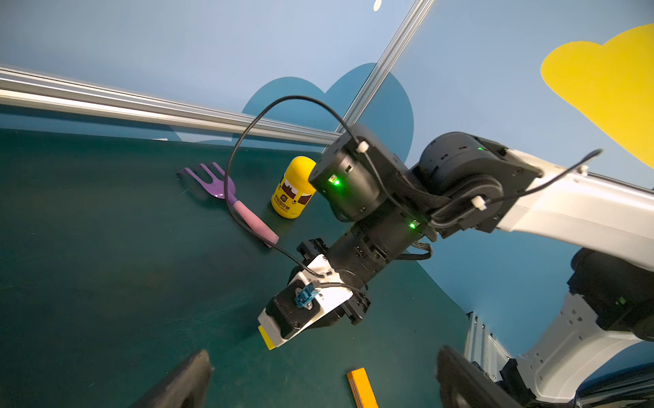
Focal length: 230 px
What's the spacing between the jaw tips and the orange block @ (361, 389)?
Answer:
11.9 inches.
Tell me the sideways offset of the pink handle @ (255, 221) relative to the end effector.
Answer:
Left: 4.7 inches.
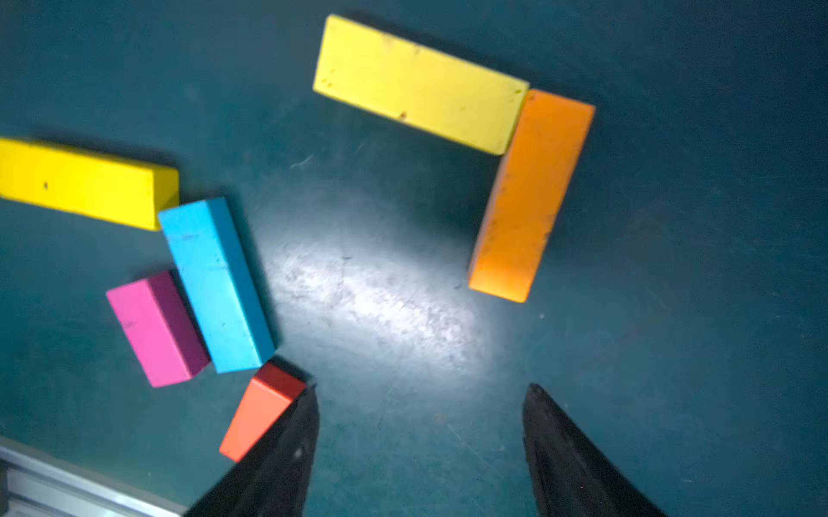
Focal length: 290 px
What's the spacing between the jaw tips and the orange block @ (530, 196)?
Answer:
3.8 inches.
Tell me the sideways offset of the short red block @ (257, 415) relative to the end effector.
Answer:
Left: 3.7 inches.
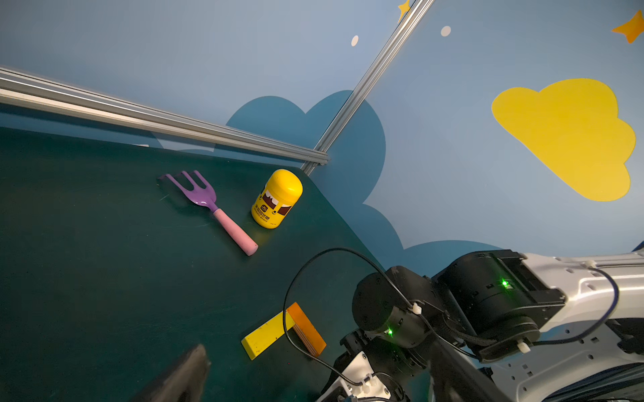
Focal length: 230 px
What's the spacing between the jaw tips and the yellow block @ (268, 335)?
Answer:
10.3 inches.
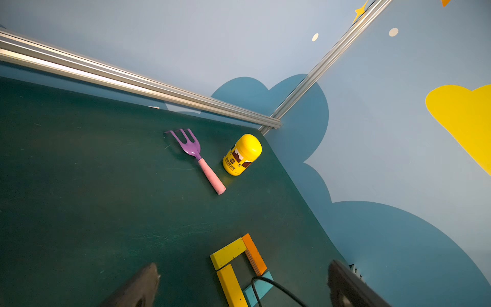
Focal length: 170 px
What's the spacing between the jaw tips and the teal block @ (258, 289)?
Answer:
12.9 inches.
